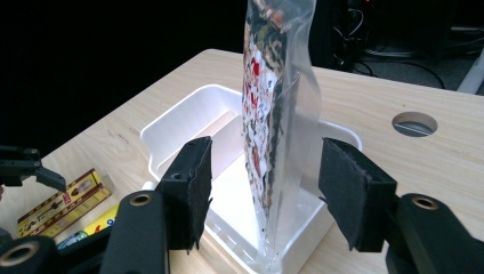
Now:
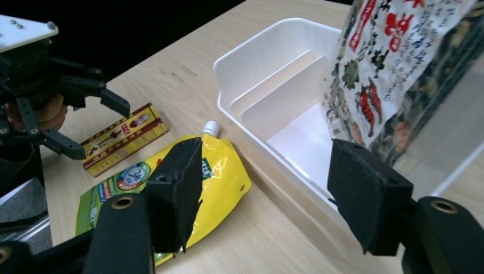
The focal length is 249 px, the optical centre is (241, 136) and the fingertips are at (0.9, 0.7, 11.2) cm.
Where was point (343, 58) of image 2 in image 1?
[245, 119]
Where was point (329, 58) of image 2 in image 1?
[243, 116]
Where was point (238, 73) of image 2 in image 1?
[166, 136]
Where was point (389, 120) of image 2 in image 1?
[264, 176]
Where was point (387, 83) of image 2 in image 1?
[259, 146]
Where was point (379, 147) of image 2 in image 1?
[263, 199]
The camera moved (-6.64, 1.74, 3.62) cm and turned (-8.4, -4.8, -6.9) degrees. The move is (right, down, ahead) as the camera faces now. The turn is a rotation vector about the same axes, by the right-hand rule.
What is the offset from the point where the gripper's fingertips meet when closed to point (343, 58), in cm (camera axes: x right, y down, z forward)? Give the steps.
Match in image 1: (245, 119)
Lens distortion: small
With the camera's turn undone = (245, 119) rotated by (8.4, 4.8, 6.9) degrees = (271, 83)
Disparity in x = 271 − 343 = -72 px
Pixels from centre = 271 − 241 = 30 px
Depth = (focal length × move right − pixels from centre × move ahead) / disparity = (249 × (-6.64) − 30 × 3.62) / (-72) = (-1653.36 − 108.6) / (-72) = -1761.96 / (-72) = 24.5 cm
Right of the camera = (x − centre x) × depth / focal length = (343 − 241) × 24.5 / 249 = 10.0 cm
Down from the camera = (y − centre y) × depth / focal length = (58 − 136) × 24.5 / 249 = -7.7 cm
Offset = (right, down, depth) − fingertips = (10.0, -7.7, 24.5) − (0.9, 0.7, 11.2) = (9.1, -8.4, 13.3) cm
Is that point where the fingertips would close? no
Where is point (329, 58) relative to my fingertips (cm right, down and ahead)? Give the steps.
Match in image 1: (243, 116)
Lens distortion: small
With the camera's turn undone = (243, 116) rotated by (8.4, 4.8, 6.9) degrees = (269, 80)
Disparity in x = 269 − 329 = -60 px
Pixels from centre = 269 − 241 = 28 px
Depth = (focal length × move right − pixels from centre × move ahead) / disparity = (249 × (-6.64) − 28 × 3.62) / (-60) = (-1653.36 − 101.36) / (-60) = -1754.72 / (-60) = 29.2 cm
Right of the camera = (x − centre x) × depth / focal length = (329 − 241) × 29.2 / 249 = 10.3 cm
Down from the camera = (y − centre y) × depth / focal length = (58 − 136) × 29.2 / 249 = -9.1 cm
Offset = (right, down, depth) − fingertips = (10.3, -9.1, 29.2) − (0.9, 0.7, 11.2) = (9.4, -9.8, 18.0) cm
Is that point where the fingertips would close? no
